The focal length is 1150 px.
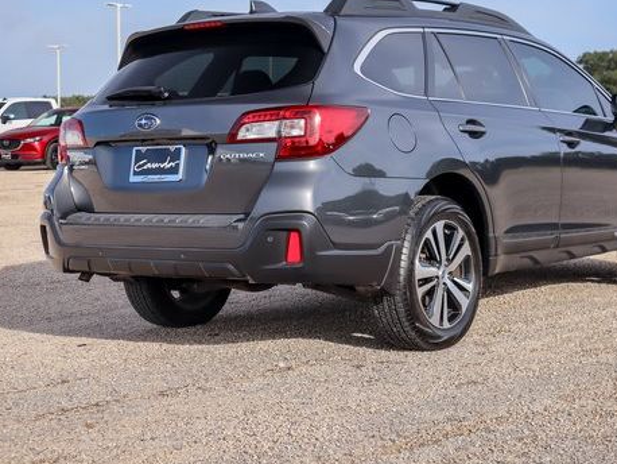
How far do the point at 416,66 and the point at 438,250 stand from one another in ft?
3.34

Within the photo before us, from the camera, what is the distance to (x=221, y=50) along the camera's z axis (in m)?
5.90

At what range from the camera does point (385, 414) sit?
15.3ft

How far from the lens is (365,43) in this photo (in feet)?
19.3

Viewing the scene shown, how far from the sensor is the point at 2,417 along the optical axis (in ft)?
15.7

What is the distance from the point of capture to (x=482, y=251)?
21.1 feet

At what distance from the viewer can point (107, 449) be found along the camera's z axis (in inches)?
166

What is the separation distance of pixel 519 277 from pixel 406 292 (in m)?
3.23

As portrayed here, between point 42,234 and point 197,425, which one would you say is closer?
point 197,425

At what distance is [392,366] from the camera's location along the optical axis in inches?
220

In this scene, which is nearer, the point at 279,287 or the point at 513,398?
the point at 513,398

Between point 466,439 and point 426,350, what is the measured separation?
1.64m

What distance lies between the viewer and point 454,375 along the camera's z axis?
17.6 ft

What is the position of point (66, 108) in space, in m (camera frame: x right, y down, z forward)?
(-6.21, -3.17, 29.66)

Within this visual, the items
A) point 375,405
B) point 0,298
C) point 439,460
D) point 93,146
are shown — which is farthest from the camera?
point 0,298

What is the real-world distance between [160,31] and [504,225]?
2179mm

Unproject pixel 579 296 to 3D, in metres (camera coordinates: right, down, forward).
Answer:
(1.83, 0.43, 7.75)

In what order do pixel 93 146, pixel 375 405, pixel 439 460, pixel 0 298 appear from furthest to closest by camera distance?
pixel 0 298 → pixel 93 146 → pixel 375 405 → pixel 439 460

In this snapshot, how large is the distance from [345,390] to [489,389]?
635 millimetres

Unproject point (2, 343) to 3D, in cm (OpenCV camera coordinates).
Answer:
(-170, 61, 643)

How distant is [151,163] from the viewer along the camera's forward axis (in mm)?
5731

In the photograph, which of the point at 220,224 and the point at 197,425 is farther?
the point at 220,224

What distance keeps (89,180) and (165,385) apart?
1.30m
